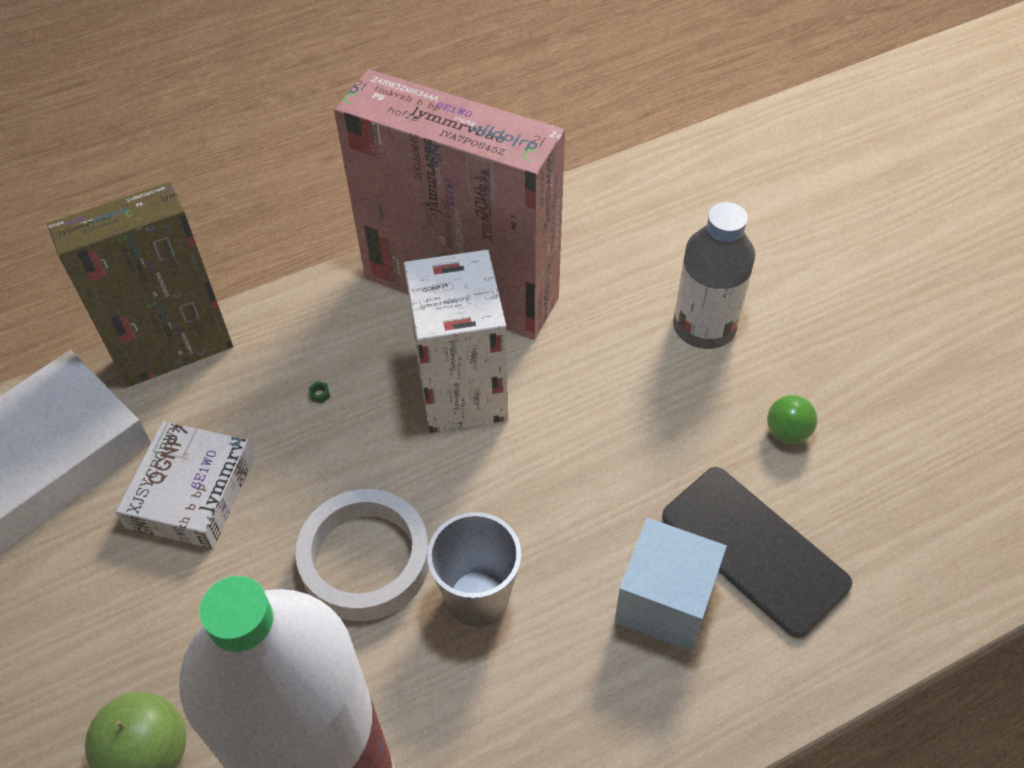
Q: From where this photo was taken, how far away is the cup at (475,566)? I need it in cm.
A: Approx. 82.7 centimeters.
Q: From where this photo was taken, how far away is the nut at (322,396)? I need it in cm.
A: Approx. 92.2 centimeters.
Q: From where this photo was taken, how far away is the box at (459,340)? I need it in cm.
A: Approx. 81.4 centimeters.
